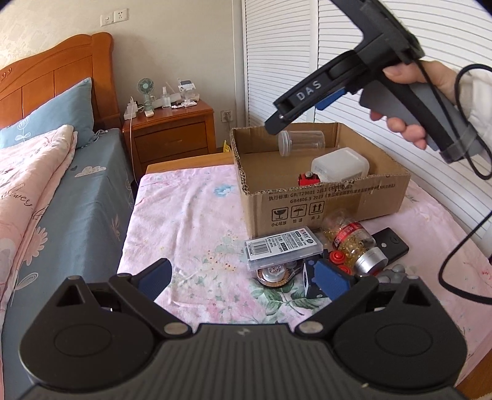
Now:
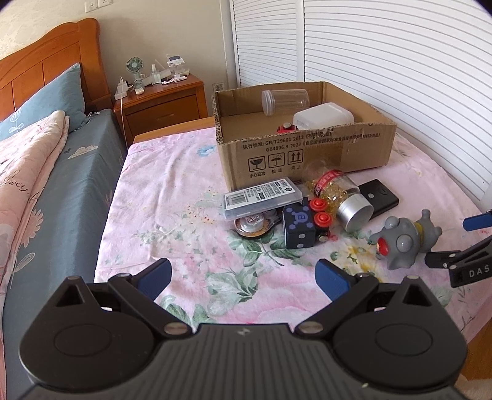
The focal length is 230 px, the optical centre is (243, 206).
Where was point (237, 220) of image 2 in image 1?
[260, 269]
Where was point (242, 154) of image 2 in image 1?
[267, 204]
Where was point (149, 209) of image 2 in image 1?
[167, 250]
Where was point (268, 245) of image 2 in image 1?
[289, 295]
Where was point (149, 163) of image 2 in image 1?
[165, 198]
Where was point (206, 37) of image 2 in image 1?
[218, 63]
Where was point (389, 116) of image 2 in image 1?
[398, 156]
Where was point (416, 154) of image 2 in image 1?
[424, 199]
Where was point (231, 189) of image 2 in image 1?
[252, 237]
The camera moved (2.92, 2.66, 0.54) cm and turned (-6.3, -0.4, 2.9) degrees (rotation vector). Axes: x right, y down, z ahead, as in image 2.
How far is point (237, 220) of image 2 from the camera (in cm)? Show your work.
Match in image 1: (260, 269)
Lens distortion: small
Corrected for the turn = (260, 269) rotated by (6.3, 0.4, -2.9) degrees = (264, 242)
Shift in x = 264 − 237 = 27 px
Pixels from centre = 264 − 243 = 21 px
Depth = (focal length × move right − pixels from centre × move ahead) / shift = (230 × 2.92 − 21 × 0.54) / 27 = (671.6 − 11.34) / 27 = 660.26 / 27 = 24.5 cm
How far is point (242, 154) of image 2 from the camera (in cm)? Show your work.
Match in image 1: (267, 204)
Lens distortion: small
Corrected for the turn = (267, 204) rotated by (6.3, 0.4, -2.9) degrees = (268, 177)
Shift in x = 268 − 242 = 26 px
Pixels from centre = 268 − 243 = 25 px
Depth = (focal length × move right − pixels from centre × move ahead) / shift = (230 × 2.92 − 25 × 0.54) / 26 = (671.6 − 13.5) / 26 = 658.1 / 26 = 25.3 cm
